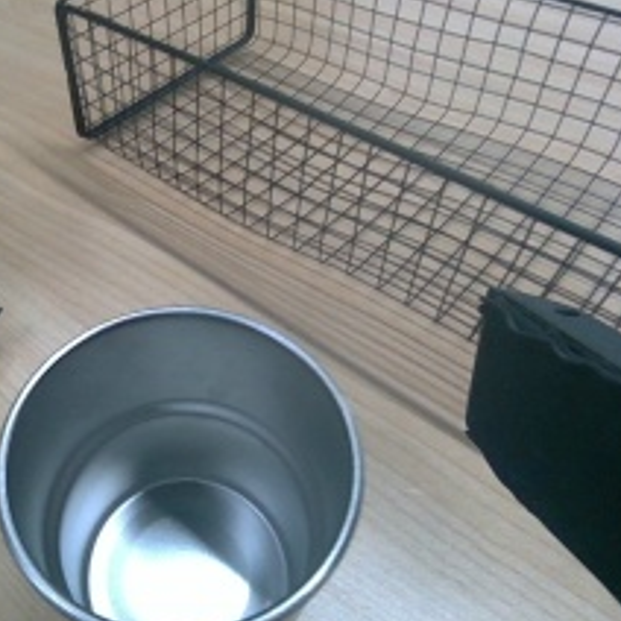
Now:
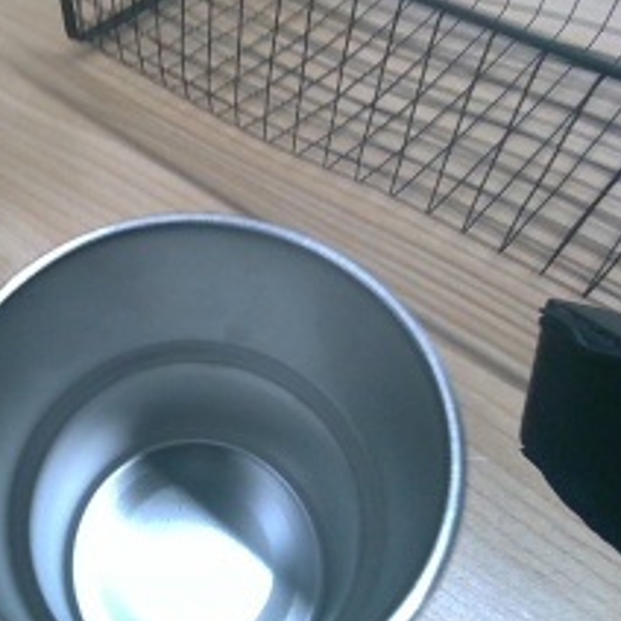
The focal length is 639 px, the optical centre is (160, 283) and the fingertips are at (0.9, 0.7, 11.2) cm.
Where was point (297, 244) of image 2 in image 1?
[255, 329]
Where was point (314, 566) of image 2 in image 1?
[281, 574]
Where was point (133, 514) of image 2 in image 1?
[137, 538]
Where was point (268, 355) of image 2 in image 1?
[238, 409]
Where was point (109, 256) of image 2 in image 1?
[121, 337]
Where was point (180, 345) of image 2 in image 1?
[174, 402]
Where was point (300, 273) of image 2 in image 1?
[259, 350]
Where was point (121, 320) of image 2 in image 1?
[130, 383]
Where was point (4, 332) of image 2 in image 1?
[44, 393]
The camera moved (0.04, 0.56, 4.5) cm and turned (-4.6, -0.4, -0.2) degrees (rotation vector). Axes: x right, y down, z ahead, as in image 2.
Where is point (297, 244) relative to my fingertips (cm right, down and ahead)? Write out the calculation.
In image 1: (255, 329)
Lens distortion: small
With the camera's turn undone = (255, 329) rotated by (4.6, 0.4, 0.2) degrees = (259, 278)
Parallax in x = 259 − 297 = -38 px
Pixels from centre = 259 − 160 = 99 px
Depth = (focal length × move right − pixels from centre × move ahead) / parallax = (639 × 0.04 − 99 × 4.5) / (-38) = (25.56 − 445.5) / (-38) = -419.94 / (-38) = 11.1 cm
Right of the camera = (x − centre x) × depth / focal length = (297 − 160) × 11.1 / 639 = 2.4 cm
Down from the camera = (y − centre y) × depth / focal length = (244 − 283) × 11.1 / 639 = -0.7 cm
From the fingertips = (right, down, depth) − fingertips = (2.4, -0.7, 11.1) − (0.9, 0.7, 11.2) = (1.5, -1.4, -0.1) cm
Would the fingertips close on that exact spot? maybe
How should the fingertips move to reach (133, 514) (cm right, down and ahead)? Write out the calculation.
In image 1: (137, 538)
Lens distortion: small
With the camera's turn undone = (137, 538) rotated by (4.6, 0.4, 0.2) degrees = (141, 480)
Parallax in y = 480 − 514 = -34 px
Pixels from centre = 480 − 283 = 197 px
Depth = (focal length × move down − pixels from centre × move ahead) / parallax = (639 × 0.56 − 197 × 4.5) / (-34) = (357.84 − 886.5) / (-34) = -528.66 / (-34) = 15.5 cm
Right of the camera = (x − centre x) × depth / focal length = (133 − 160) × 15.5 / 639 = -0.7 cm
Down from the camera = (y − centre y) × depth / focal length = (514 − 283) × 15.5 / 639 = 5.6 cm
From the fingertips = (right, down, depth) − fingertips = (-0.7, 5.6, 15.5) − (0.9, 0.7, 11.2) = (-1.6, 4.9, 4.3) cm
Would the fingertips close on that exact spot? no
